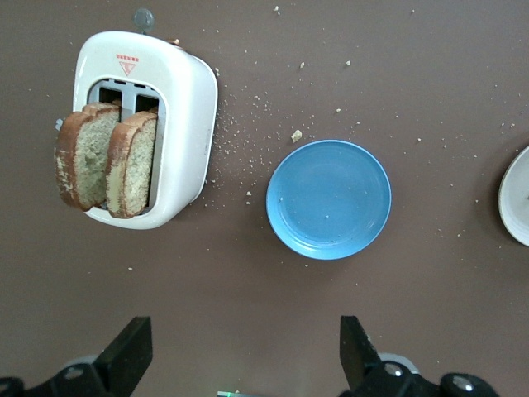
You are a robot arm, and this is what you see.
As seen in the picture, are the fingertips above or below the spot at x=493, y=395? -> above
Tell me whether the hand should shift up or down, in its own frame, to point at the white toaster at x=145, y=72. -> up
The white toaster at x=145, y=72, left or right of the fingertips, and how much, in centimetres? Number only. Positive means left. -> 11.8
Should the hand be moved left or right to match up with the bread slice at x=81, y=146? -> left
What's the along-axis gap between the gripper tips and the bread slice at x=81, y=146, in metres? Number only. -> 0.147
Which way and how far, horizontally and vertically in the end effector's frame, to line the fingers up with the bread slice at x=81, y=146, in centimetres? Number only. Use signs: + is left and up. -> [16.7, 10.2]
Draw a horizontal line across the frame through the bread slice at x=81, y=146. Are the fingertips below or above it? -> below
